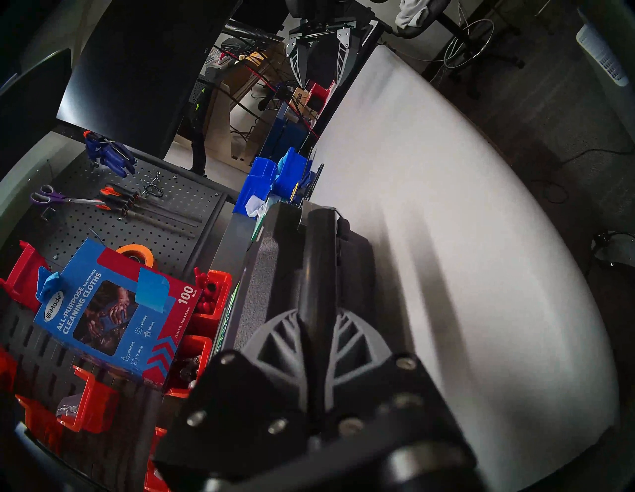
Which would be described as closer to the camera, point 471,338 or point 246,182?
point 471,338

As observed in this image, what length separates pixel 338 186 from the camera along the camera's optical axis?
424mm

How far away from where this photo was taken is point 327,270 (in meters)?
0.137

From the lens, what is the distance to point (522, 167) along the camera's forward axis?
938mm

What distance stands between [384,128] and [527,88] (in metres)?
1.381

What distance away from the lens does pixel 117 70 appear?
0.472 metres

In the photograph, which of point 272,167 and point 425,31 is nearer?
point 272,167

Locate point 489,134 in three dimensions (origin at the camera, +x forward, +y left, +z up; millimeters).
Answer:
(1171, -943, 614)

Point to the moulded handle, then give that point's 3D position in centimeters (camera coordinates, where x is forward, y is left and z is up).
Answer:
[316, 268], at (13.7, 0.0, -1.2)

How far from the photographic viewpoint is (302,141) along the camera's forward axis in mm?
960

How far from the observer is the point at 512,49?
112.4 centimetres

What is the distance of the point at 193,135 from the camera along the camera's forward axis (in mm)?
715

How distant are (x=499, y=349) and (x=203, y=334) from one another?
458 millimetres

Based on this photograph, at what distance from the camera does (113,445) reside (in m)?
0.344

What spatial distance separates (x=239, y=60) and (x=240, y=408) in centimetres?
140.6

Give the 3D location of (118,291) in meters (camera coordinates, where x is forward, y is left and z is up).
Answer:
(0.364, 0.335, -0.074)

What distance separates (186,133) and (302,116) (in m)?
0.440

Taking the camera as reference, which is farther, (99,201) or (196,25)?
(99,201)
